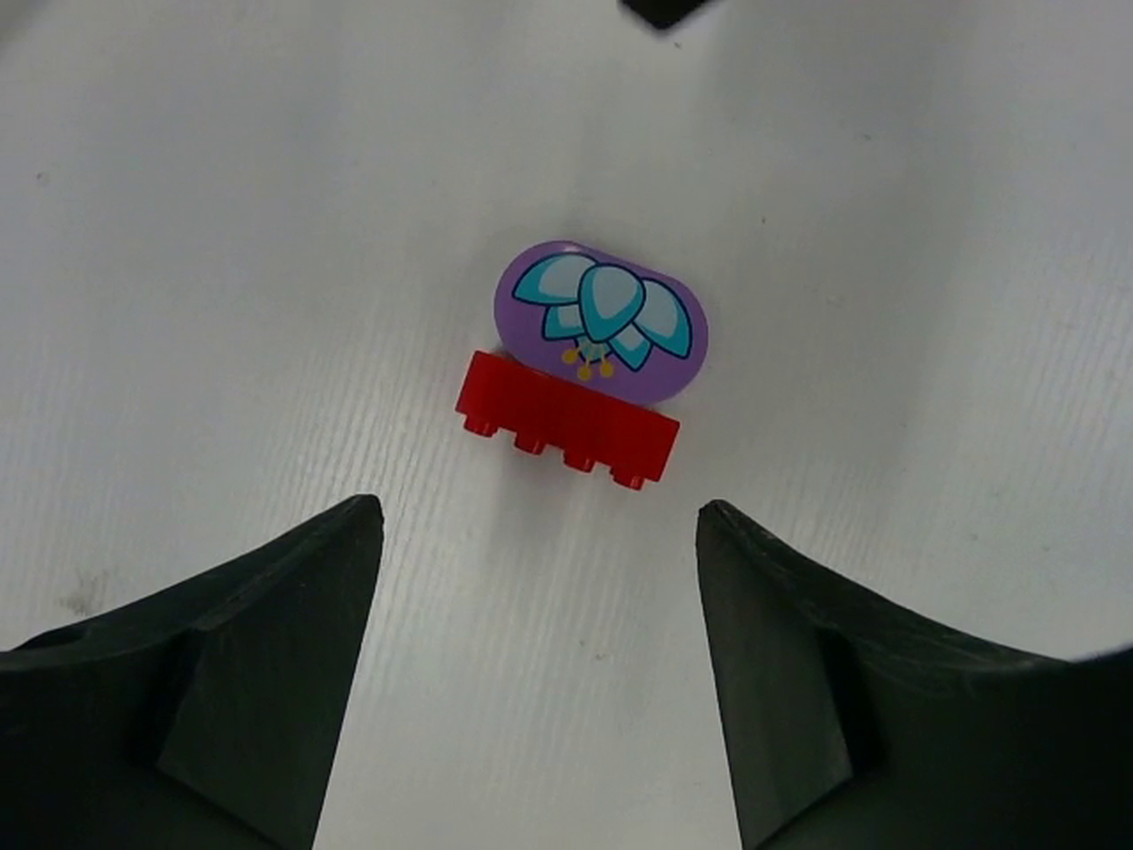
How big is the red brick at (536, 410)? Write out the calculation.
True span ≈ 6.4 cm
Edges: (462, 384), (669, 458)
Span in the image = sqrt((669 - 462)^2 + (458 - 384)^2) = 220 px
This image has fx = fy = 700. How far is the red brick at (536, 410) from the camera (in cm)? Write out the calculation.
Depth = focal length * true span / span in the image = 700 * 6.4 / 220 = 20.4 cm
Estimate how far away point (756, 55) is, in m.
0.222
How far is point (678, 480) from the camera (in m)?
0.233
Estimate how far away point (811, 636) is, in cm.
8.0
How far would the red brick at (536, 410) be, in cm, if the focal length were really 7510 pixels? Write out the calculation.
Depth = focal length * true span / span in the image = 7510 * 6.4 / 220 = 218.5 cm
